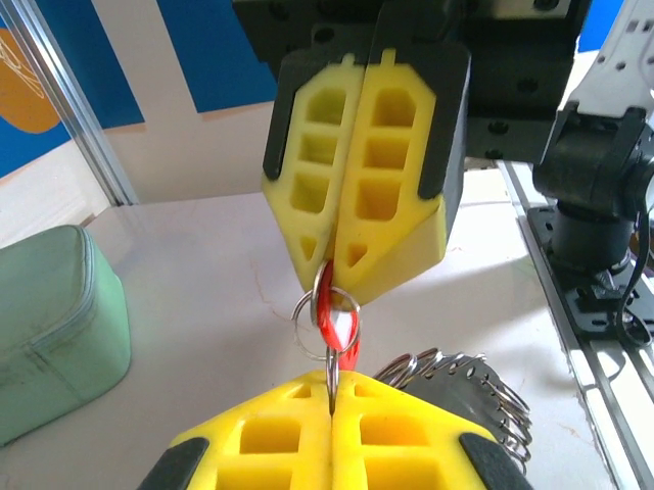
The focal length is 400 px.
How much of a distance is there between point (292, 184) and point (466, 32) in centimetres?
7.2

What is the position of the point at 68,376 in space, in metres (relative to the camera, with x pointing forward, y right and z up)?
(0.354, -0.230, -0.117)

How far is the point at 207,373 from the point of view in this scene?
1.241ft

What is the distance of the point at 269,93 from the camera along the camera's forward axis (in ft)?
2.211

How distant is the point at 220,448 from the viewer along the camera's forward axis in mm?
63

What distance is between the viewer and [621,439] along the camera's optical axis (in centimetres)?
26.2

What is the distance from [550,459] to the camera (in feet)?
0.852

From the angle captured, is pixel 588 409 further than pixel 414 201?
Yes

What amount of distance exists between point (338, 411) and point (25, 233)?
30.06 inches

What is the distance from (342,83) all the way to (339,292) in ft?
0.181

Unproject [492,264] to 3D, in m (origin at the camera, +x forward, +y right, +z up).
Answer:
(0.424, 0.174, -0.022)

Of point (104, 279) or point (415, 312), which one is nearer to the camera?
point (415, 312)

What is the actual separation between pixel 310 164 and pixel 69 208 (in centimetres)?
78.6

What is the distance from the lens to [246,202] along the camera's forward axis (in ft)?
2.155

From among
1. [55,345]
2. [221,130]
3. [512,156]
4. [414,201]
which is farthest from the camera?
[221,130]

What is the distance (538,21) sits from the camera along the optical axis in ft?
0.364

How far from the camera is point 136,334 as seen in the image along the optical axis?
44.5 cm
